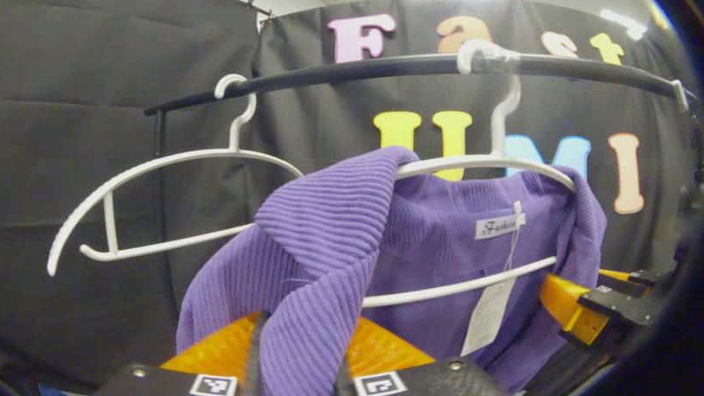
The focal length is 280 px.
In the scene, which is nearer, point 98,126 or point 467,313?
point 467,313

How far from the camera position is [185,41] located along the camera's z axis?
2.401 feet

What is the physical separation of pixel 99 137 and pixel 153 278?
1.814 feet

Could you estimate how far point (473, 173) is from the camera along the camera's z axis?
824mm

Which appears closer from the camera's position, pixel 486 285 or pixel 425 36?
pixel 486 285

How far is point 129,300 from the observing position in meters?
0.62

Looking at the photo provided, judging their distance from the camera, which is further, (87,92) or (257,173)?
(257,173)

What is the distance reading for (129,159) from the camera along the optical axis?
24.38 inches

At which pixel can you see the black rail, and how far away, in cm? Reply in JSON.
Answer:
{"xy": [392, 67], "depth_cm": 19.2}

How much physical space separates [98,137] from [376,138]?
0.90m

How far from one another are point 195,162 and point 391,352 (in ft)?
3.07

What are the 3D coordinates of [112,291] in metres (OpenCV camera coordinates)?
(-0.711, 0.371, 0.571)

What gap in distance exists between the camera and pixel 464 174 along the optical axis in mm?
836

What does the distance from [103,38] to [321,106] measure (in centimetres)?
85.0

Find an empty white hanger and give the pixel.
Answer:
(167, 174)

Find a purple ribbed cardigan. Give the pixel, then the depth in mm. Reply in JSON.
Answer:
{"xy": [425, 244], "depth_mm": 164}

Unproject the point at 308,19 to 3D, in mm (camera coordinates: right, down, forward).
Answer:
(-149, -902, 984)

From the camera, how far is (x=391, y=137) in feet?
2.99

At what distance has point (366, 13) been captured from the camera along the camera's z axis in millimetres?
915

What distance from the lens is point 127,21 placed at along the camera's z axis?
1.656ft
